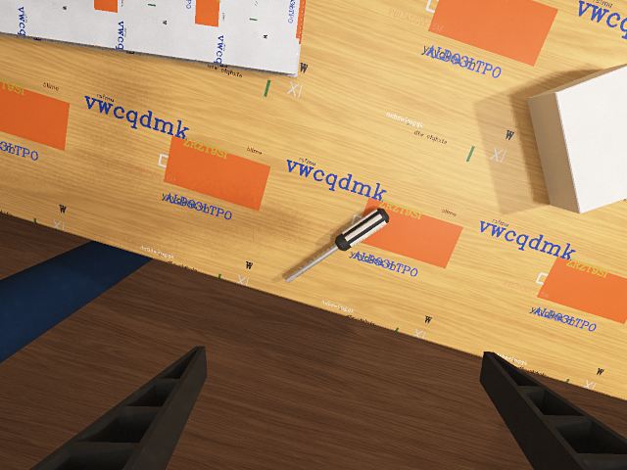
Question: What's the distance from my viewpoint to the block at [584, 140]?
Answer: Approx. 25.0 cm

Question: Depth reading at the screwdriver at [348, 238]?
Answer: Approx. 29.8 cm

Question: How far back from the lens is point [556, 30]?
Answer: Approx. 26.5 cm

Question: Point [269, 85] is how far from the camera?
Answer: Approx. 28.4 cm

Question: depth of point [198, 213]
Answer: Approx. 31.4 cm

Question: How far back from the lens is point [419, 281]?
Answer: Approx. 32.1 cm

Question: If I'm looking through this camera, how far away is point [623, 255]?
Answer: Approx. 30.7 cm

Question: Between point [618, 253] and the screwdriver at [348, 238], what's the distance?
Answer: Approx. 23.4 cm

